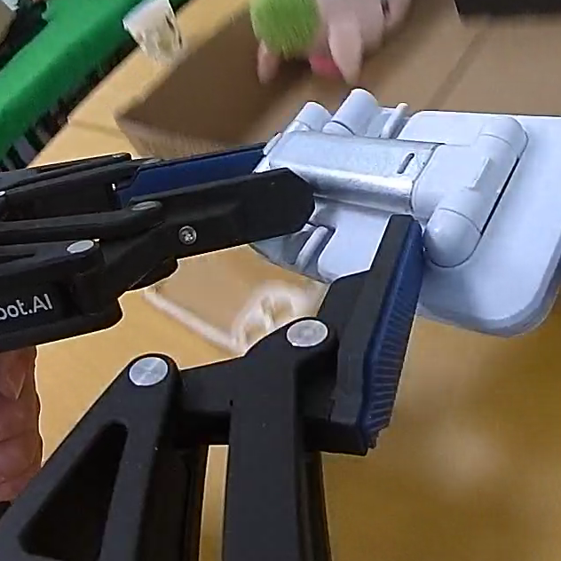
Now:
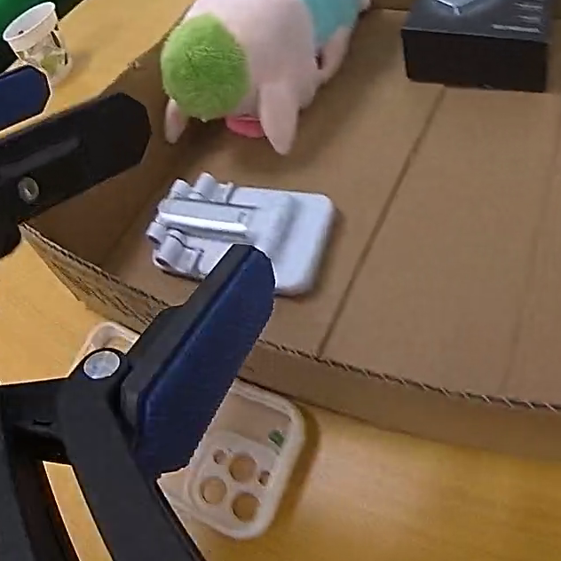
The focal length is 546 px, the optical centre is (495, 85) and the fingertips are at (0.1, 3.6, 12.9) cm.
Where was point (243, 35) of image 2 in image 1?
out of view
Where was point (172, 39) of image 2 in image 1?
out of view
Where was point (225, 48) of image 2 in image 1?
out of view
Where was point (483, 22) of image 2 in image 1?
out of view
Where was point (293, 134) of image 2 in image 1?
[358, 62]
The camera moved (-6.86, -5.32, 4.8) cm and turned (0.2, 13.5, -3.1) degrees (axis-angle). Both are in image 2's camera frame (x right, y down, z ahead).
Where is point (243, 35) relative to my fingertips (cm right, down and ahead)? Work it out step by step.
Same point in image 1: out of view, so can't triangulate
Estimated depth: about 29.2 cm
Right of the camera: about -14.6 cm
Down from the camera: about -2.9 cm
From the fingertips = (right, down, depth) - fingertips = (-14.6, -2.9, 29.2) - (0.1, 3.6, 12.9) = (-14.7, -6.5, 16.3) cm
If I closed now, would that point be between the fingertips? no
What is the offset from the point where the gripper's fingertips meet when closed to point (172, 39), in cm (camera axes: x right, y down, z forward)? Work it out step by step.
Same point in image 1: out of view, so can't triangulate
Estimated depth: about 27.8 cm
Right of the camera: about -18.9 cm
Down from the camera: about -2.7 cm
From the fingertips = (right, down, depth) - fingertips = (-18.9, -2.7, 27.8) - (0.1, 3.6, 12.9) = (-19.0, -6.3, 14.9) cm
If I closed now, would that point be between the fingertips? no
